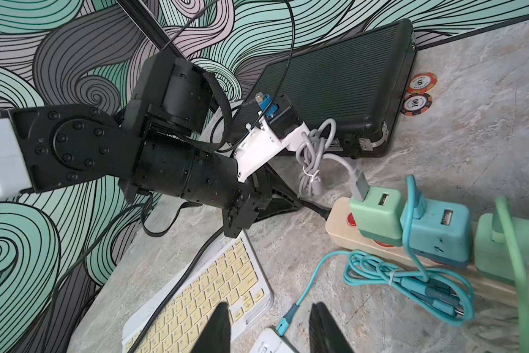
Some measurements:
<question>Someone directly in front of the camera, looking back at it, wants to face the teal adapter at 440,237. Should they turn left or right?</question>
<answer>Left.</answer>
<question>Would swinging the camera right bring the black case at 346,80 closer to the middle of the image?</question>
<answer>Yes.</answer>
<question>Were the photo reflected across its horizontal midline, where would the black case at 346,80 end up, left or right?</question>
<answer>Right.</answer>
<question>Between the teal adapter and the image centre, which has the larger pixel x-coordinate, the object or the centre?</question>
<answer>The object.</answer>
